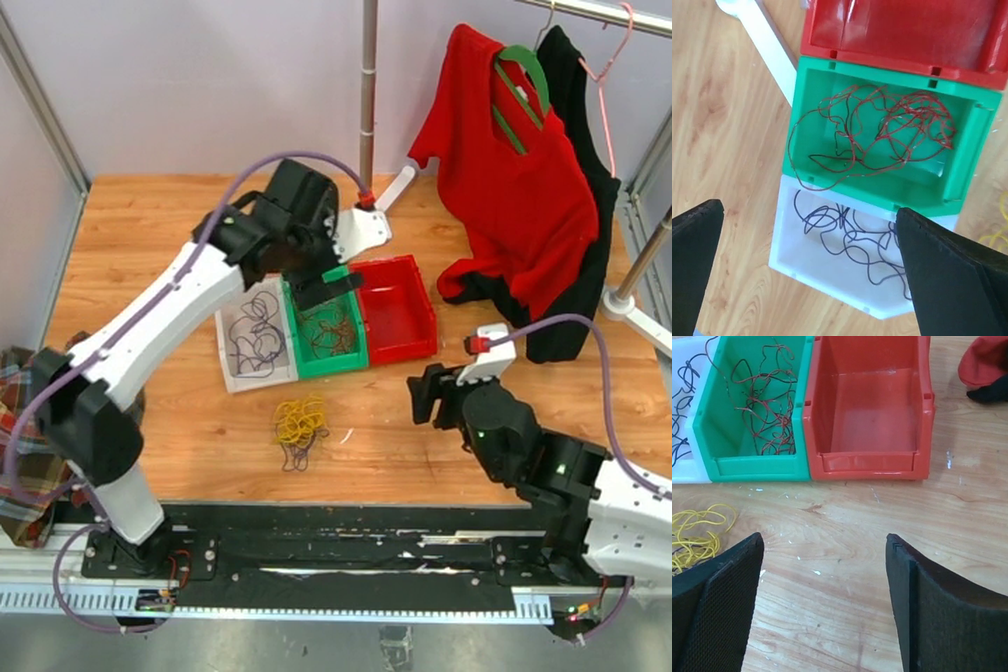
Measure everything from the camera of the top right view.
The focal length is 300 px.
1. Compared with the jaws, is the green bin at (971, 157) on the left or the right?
Right
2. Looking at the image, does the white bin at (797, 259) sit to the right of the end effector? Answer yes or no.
No
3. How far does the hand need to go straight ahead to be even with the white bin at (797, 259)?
~69 millimetres
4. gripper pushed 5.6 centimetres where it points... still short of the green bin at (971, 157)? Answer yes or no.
Yes
